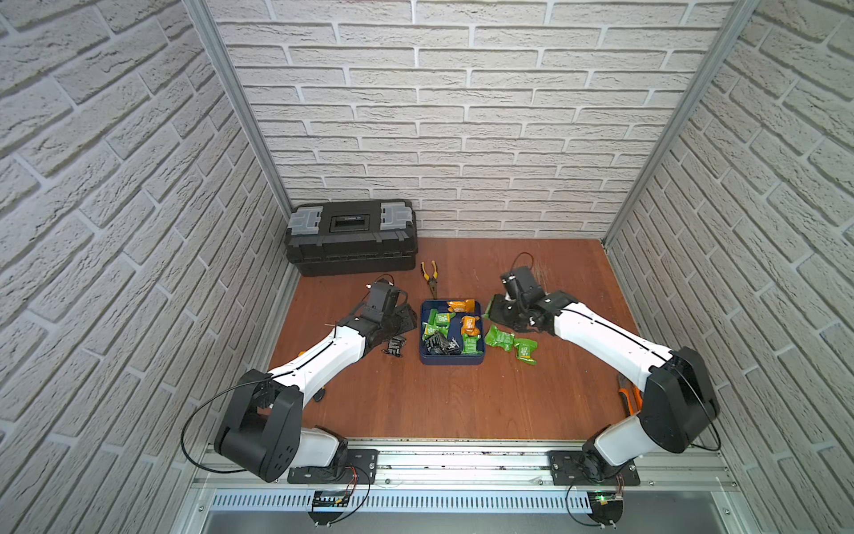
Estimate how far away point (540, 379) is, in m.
0.902
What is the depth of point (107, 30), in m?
0.523
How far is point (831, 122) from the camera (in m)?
0.547
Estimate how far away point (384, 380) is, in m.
0.891
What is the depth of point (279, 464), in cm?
43.5
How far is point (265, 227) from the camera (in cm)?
103.1
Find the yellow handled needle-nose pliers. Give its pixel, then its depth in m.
(432, 281), 1.103 m
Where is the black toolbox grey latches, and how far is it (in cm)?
(322, 237), 98.8 cm
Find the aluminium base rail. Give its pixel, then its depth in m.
(450, 486), 0.760 m
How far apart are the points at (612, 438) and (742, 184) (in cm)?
62.3
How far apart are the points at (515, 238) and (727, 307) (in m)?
0.659
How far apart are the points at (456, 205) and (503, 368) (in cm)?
57.8
